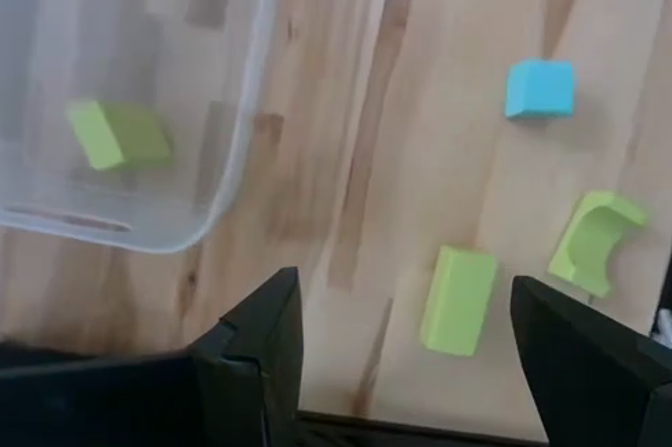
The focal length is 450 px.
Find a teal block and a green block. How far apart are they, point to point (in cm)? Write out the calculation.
Teal block: at (540, 79), depth ≈ 25.3 cm
Green block: at (464, 279), depth ≈ 26.6 cm
Gap in the image plane ≈ 12.2 cm
Depth gap = 26.6 - 25.3 = 1.3 cm
Distance = √(gap in the image plane² + depth gap²) = √(12.2² + 1.3²) = 12.3 cm
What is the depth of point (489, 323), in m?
0.289
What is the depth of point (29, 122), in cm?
24.2
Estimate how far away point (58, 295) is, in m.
0.255
